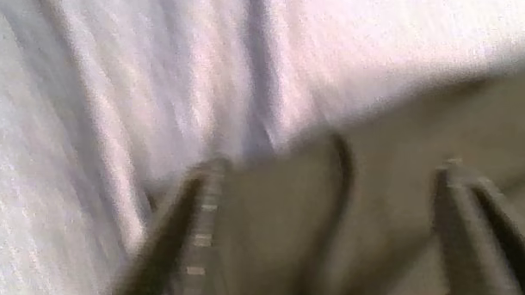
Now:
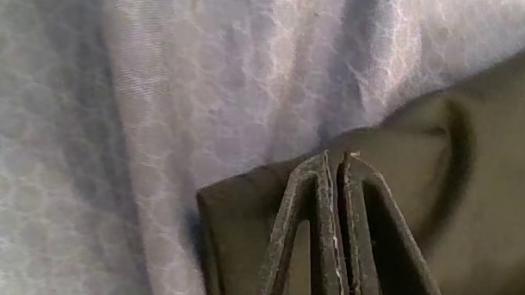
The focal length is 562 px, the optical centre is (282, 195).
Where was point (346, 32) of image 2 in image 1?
[253, 97]
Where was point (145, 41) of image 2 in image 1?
[109, 114]
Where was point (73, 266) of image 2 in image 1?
[83, 263]
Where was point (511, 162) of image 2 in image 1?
[408, 174]
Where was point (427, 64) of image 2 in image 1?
[325, 112]
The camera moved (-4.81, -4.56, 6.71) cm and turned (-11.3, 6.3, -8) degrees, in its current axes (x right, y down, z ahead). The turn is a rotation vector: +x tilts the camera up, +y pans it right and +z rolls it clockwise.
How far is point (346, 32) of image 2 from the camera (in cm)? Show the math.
In image 1: (253, 97)
Lens distortion: small
Without the rotation = (253, 97) rotated by (11.3, -6.3, 8) degrees = (210, -32)
Disparity in x = 210 − 346 = -136 px
Pixels from centre = 210 − 282 = -72 px
Depth = (focal length × move right − pixels from centre × move ahead) / disparity = (562 × (-4.81) − (-72) × 6.71) / (-136) = (-2703.22 − (-483.12)) / (-136) = -2220.1 / (-136) = 16.3 cm
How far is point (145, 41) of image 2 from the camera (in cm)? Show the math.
In image 1: (109, 114)
Lens distortion: small
Without the rotation = (109, 114) rotated by (11.3, -6.3, 8) degrees = (49, -41)
Disparity in x = 49 − 145 = -96 px
Pixels from centre = 49 − 282 = -233 px
Depth = (focal length × move right − pixels from centre × move ahead) / disparity = (562 × (-4.81) − (-233) × 6.71) / (-96) = (-2703.22 − (-1563.43)) / (-96) = -1139.79 / (-96) = 11.9 cm
